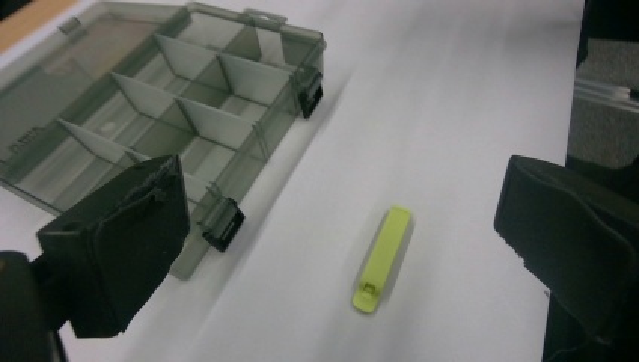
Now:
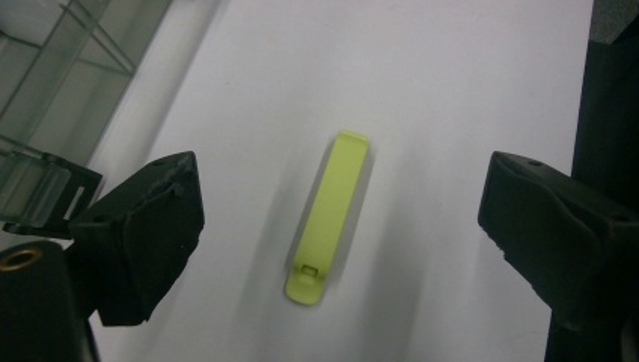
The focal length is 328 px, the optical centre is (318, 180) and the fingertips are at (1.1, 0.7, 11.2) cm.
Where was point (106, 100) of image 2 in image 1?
[251, 175]
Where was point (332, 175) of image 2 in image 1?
[386, 230]
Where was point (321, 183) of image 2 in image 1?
[379, 235]
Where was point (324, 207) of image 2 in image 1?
[381, 248]
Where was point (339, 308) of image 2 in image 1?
[388, 318]
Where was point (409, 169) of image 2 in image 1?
[438, 233]
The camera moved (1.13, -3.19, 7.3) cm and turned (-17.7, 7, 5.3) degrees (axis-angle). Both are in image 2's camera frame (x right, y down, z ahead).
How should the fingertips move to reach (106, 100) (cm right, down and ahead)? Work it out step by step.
Match in image 1: (251, 175)
Lens distortion: small
With the camera's turn undone = (251, 175) rotated by (17.7, -7, -5.3) degrees = (198, 77)
Shift in x = 198 - 106 = 92 px
Pixels from centre = 198 - 318 = -120 px
Depth = (focal length * move right - pixels from centre * move ahead) / shift = (328 * 1.13 - (-120) * 7.3) / 92 = (370.64 - (-876)) / 92 = 1246.64 / 92 = 13.6 cm
Right of the camera = (x - centre x) * depth / focal length = (106 - 318) * 13.6 / 328 = -8.8 cm
Down from the camera = (y - centre y) * depth / focal length = (100 - 180) * 13.6 / 328 = -3.3 cm
Offset = (right, down, depth) - fingertips = (-8.8, -3.3, 13.6) - (1.1, 0.7, 11.2) = (-9.9, -4.0, 2.4) cm
Between the fingers? no
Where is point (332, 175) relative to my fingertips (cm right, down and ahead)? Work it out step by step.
Match in image 1: (386, 230)
Lens distortion: small
With the camera's turn undone = (386, 230) rotated by (17.7, -7, -5.3) degrees = (345, 123)
Shift in y = 123 - 175 = -52 px
Pixels from centre = 123 - 180 = -57 px
Depth = (focal length * move down - pixels from centre * move ahead) / shift = (328 * (-3.19) - (-57) * 7.3) / (-52) = (-1046.32 - (-416.1)) / (-52) = -630.22 / (-52) = 12.1 cm
Right of the camera = (x - centre x) * depth / focal length = (332 - 318) * 12.1 / 328 = 0.5 cm
Down from the camera = (y - centre y) * depth / focal length = (175 - 180) * 12.1 / 328 = -0.2 cm
Offset = (right, down, depth) - fingertips = (0.5, -0.2, 12.1) - (1.1, 0.7, 11.2) = (-0.6, -0.9, 0.9) cm
Between the fingers? maybe
